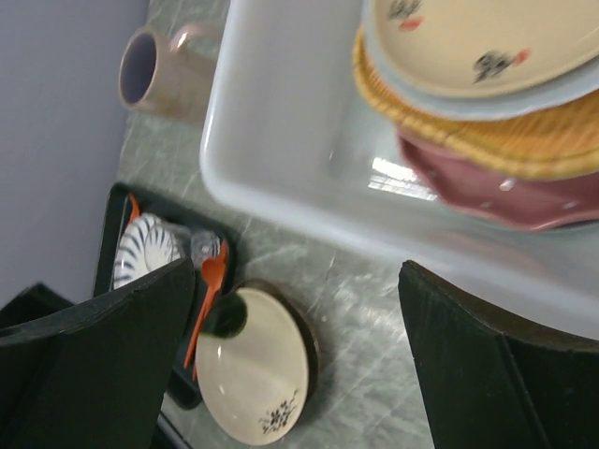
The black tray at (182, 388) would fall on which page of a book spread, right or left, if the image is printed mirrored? Right
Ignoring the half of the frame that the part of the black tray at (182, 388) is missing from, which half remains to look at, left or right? Left
